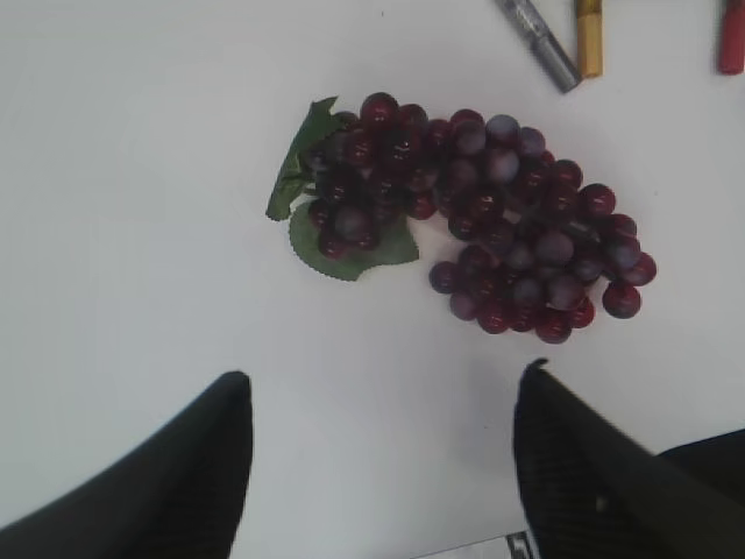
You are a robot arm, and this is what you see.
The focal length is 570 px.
Is the grape at (x=622, y=299) at a distance of less than 0.4 m from the tips of the gripper fingers?
yep
